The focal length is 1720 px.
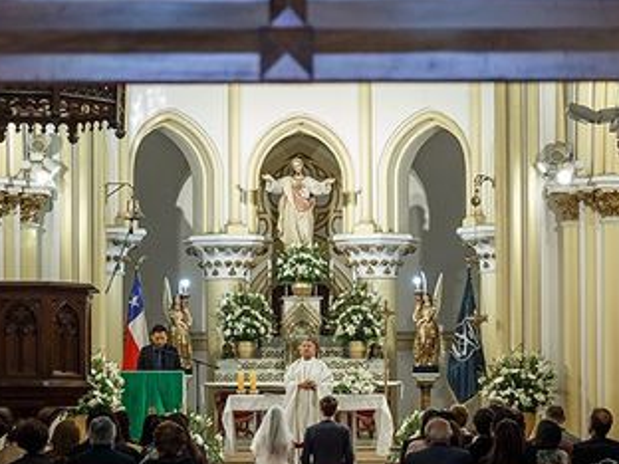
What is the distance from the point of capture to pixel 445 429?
1240cm

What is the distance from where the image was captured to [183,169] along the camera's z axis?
31.9 meters

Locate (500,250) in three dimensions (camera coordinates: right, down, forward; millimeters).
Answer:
(2954, 293, 26673)

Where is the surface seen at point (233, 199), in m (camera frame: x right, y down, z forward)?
(-1.32, -0.57, 29.94)

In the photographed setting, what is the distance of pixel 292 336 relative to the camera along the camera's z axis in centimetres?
2728

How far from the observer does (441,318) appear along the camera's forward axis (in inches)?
1250

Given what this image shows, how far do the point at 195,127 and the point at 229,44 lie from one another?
1026 inches

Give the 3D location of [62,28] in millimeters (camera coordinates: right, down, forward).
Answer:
(-571, -469, 4009)

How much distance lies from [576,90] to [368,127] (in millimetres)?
8823

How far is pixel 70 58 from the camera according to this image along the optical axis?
4.13 meters

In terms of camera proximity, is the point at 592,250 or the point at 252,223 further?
the point at 252,223

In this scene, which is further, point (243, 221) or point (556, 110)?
point (243, 221)

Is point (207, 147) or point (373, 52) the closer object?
point (373, 52)

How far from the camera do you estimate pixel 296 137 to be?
30.7 meters

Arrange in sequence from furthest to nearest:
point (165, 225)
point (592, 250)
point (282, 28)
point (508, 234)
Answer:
1. point (165, 225)
2. point (508, 234)
3. point (592, 250)
4. point (282, 28)

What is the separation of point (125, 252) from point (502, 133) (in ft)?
21.7

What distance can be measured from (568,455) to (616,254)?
8.14m

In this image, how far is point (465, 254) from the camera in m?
32.0

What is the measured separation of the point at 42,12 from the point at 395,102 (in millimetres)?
26267

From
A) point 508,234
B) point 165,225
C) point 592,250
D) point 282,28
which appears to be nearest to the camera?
point 282,28

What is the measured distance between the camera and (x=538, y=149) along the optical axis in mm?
23655

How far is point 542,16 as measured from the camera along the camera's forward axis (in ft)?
13.0

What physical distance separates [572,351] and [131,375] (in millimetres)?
5631
